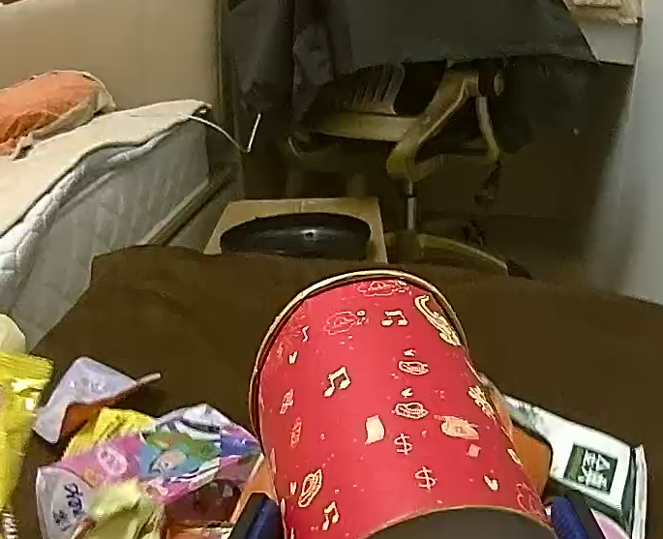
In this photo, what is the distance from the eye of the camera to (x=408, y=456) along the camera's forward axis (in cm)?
9.9

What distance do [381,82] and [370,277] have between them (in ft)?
3.413

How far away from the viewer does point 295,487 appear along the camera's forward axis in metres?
0.109

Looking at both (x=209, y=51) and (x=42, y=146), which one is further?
(x=209, y=51)

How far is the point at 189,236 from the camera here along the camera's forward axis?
3.992 ft

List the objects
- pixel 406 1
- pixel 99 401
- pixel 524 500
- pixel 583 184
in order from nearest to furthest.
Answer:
pixel 524 500 → pixel 99 401 → pixel 406 1 → pixel 583 184

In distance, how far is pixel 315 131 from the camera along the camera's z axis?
1.207 m

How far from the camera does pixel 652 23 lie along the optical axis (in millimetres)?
1066

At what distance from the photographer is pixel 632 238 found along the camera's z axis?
3.946ft

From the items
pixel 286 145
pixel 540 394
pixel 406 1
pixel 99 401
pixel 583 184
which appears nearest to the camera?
pixel 99 401

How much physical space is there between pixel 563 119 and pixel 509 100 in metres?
0.107

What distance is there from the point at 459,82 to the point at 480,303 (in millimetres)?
698

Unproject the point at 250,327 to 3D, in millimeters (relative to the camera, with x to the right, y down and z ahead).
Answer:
(-58, 40, 424)

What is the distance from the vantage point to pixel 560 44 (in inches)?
36.88

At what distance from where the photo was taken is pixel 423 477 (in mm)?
94

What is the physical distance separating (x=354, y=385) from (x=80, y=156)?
826mm

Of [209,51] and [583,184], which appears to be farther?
[583,184]

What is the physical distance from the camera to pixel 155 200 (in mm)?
1065

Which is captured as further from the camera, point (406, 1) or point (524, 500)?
point (406, 1)

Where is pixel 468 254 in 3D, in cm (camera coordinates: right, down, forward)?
(33.4, -4.1, 143.8)

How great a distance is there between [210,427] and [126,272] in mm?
257

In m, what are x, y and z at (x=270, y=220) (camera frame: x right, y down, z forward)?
(-0.110, -0.090, 1.076)

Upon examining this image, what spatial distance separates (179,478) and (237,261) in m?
0.276
